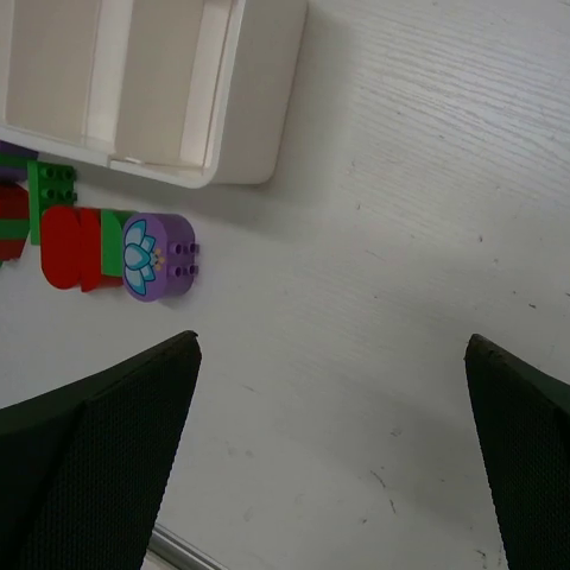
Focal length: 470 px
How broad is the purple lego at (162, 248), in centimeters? ~4.9 cm
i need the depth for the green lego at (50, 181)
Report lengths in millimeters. ~354 mm
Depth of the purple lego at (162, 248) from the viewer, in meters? ~0.321 m
